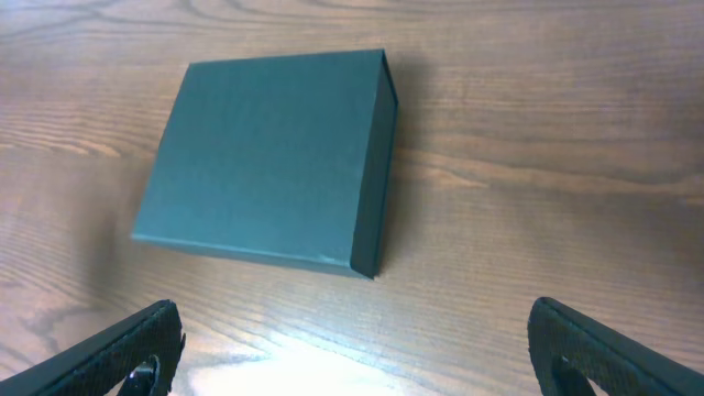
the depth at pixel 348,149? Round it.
around 27 centimeters

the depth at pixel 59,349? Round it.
around 40 centimeters

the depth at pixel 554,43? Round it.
around 34 centimeters

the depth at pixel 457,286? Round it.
around 30 centimeters

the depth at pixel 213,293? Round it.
around 36 centimeters

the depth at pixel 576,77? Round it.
around 33 centimeters

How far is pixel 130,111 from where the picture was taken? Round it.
around 49 centimeters

